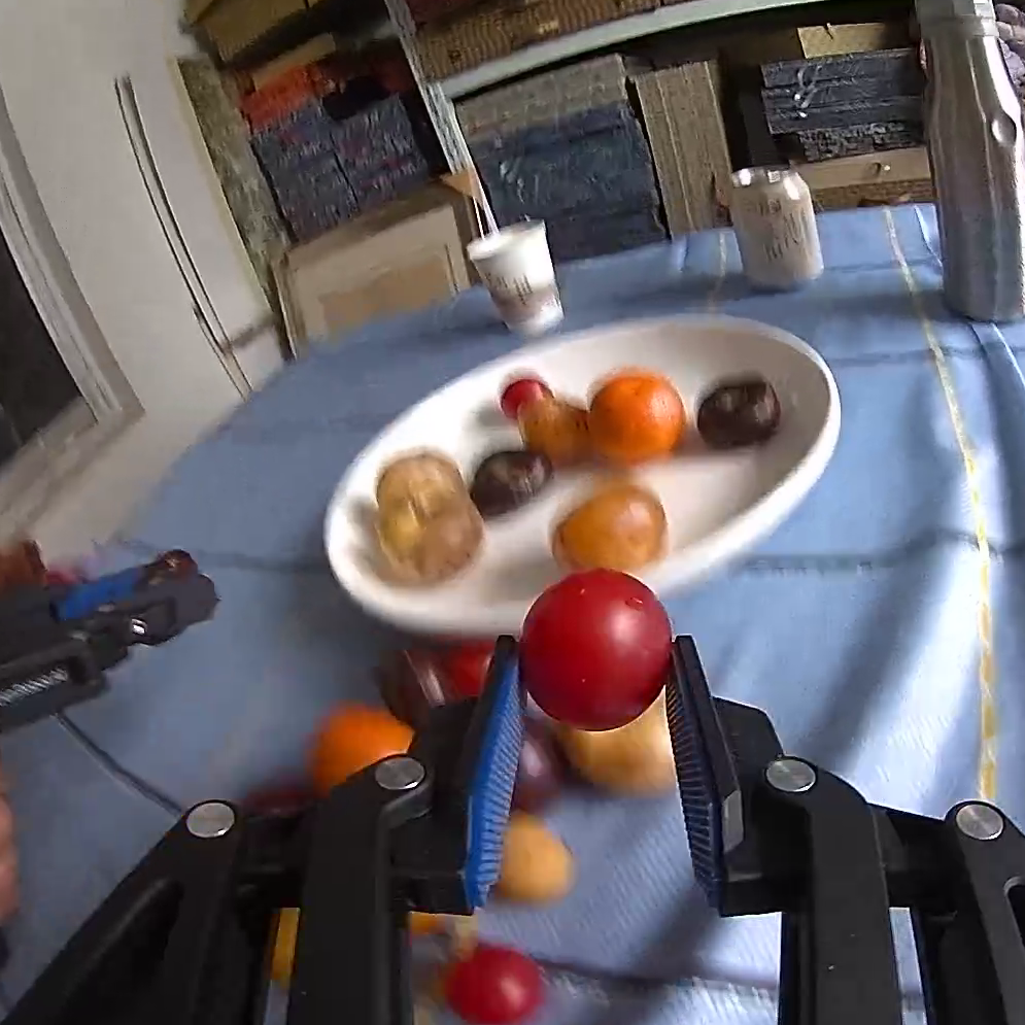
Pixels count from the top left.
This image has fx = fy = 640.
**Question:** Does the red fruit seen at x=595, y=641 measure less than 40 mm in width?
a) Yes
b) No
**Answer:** a

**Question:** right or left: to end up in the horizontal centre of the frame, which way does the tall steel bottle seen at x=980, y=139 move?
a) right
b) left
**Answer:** b

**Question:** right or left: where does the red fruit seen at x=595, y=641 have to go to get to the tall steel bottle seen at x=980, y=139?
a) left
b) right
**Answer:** b

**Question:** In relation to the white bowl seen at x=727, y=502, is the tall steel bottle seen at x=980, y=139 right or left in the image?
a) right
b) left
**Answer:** a

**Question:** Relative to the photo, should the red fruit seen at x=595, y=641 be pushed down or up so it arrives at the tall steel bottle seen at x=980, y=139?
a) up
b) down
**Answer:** a

